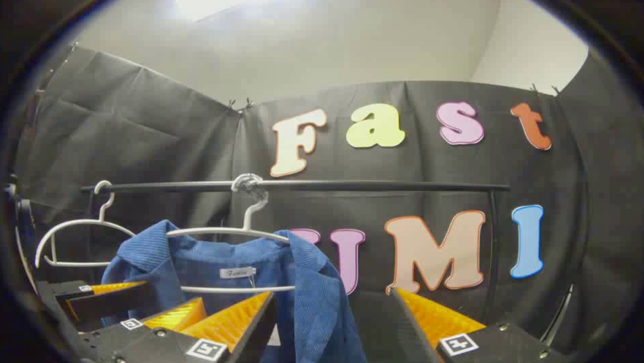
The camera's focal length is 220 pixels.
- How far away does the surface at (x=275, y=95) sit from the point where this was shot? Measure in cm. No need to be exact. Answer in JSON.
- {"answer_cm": 144}
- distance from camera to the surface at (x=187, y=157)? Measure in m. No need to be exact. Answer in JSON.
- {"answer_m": 0.84}
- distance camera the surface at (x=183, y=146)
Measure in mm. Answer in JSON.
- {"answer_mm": 840}
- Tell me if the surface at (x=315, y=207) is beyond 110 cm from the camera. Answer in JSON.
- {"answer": false}
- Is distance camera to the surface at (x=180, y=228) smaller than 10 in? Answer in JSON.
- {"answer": false}
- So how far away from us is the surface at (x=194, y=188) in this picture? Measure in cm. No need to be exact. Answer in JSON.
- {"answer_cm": 31}
